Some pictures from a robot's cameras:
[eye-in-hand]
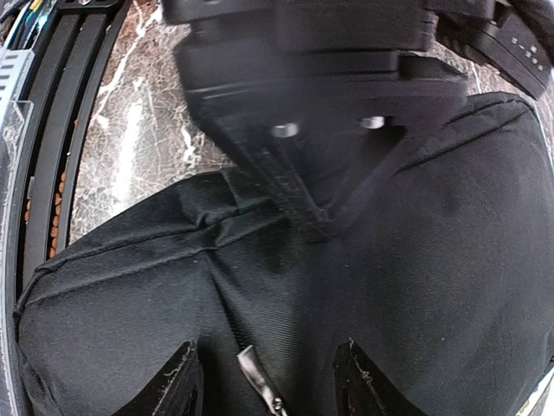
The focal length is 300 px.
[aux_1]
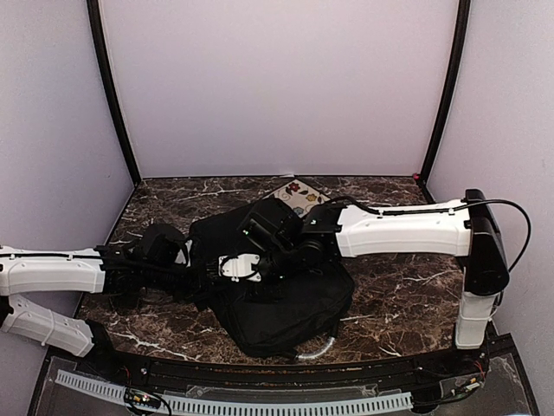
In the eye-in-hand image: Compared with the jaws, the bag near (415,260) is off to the right.
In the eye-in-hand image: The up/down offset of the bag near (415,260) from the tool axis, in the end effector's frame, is 0.4 inches up.
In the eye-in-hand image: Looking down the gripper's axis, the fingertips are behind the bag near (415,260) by 1.7 inches.
